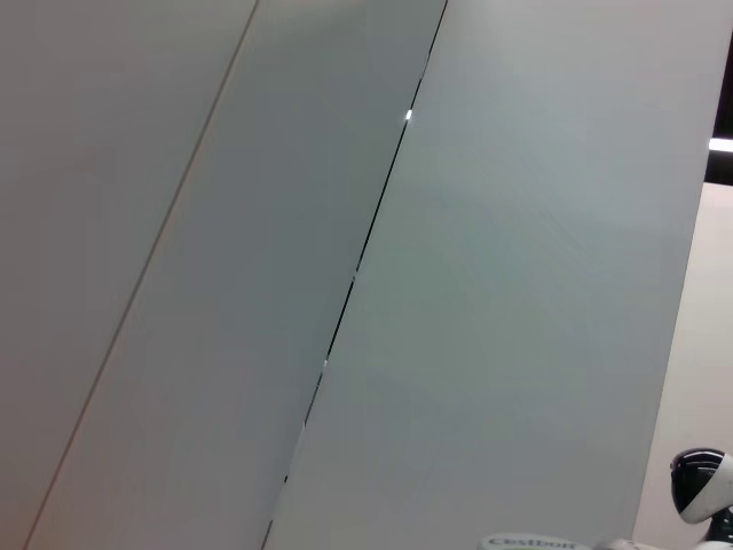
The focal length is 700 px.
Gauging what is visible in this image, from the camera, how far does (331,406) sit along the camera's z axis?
88.2 centimetres

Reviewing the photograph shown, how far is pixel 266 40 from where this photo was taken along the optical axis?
0.635 m

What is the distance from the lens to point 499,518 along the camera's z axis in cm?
78.9

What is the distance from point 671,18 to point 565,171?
0.259m

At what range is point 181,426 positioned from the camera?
25.03 inches

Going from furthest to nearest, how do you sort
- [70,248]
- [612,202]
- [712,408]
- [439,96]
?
[712,408], [439,96], [612,202], [70,248]

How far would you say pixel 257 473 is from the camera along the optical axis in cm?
79.5

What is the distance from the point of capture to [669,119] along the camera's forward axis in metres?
0.894

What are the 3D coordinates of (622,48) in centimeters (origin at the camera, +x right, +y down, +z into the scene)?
(35.2, -30.6, 94.1)

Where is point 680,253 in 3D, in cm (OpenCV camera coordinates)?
(38.4, -2.8, 83.8)

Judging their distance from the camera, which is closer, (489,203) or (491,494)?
(491,494)

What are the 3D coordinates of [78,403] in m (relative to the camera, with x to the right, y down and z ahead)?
(-0.203, 0.092, 0.510)

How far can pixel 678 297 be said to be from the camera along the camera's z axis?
2.699ft

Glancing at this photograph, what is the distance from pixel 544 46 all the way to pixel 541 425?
20.44 inches

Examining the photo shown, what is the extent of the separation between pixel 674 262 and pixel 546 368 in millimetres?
197

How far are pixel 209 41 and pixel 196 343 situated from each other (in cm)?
25.9

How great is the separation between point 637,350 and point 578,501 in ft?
0.608

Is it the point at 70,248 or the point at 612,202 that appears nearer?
the point at 70,248

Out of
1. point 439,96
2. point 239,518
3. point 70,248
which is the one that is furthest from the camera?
point 439,96

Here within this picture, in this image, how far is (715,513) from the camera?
190.3 centimetres

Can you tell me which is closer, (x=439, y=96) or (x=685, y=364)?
(x=439, y=96)

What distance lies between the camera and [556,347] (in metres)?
0.835

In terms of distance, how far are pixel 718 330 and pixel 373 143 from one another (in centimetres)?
232.9
